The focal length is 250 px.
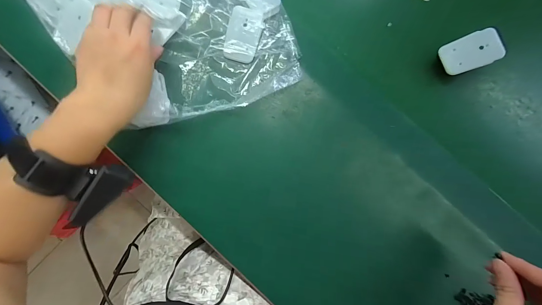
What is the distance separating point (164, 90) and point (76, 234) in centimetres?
96.5

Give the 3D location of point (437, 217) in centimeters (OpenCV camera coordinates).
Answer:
(21.2, 8.3, 32.1)

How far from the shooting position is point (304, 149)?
37.6 centimetres

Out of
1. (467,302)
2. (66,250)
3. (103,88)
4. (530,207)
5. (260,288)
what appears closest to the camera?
(103,88)

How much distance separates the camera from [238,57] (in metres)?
0.335

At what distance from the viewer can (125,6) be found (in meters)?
0.270

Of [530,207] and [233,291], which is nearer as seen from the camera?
[233,291]

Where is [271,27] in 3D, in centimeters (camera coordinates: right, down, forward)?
(0.1, -16.5, 33.3)

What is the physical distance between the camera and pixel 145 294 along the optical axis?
1.180 ft

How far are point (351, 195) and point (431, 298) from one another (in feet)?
0.523

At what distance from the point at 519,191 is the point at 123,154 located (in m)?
0.790

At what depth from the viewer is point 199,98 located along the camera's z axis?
13.05 inches

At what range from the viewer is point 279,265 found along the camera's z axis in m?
0.403

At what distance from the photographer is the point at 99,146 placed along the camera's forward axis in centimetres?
24.7

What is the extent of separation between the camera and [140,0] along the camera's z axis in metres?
0.316

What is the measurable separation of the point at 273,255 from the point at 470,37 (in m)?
0.412

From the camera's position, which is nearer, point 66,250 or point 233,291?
point 233,291

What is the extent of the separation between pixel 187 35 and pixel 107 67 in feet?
0.416

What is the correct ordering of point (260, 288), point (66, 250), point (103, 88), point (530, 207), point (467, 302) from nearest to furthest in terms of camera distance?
point (103, 88), point (467, 302), point (260, 288), point (530, 207), point (66, 250)

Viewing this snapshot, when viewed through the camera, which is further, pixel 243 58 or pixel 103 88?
pixel 243 58

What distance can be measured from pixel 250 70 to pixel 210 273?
0.284 metres

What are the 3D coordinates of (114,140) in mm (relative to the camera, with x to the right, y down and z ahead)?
(-191, -14, 307)

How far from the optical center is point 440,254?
323 mm
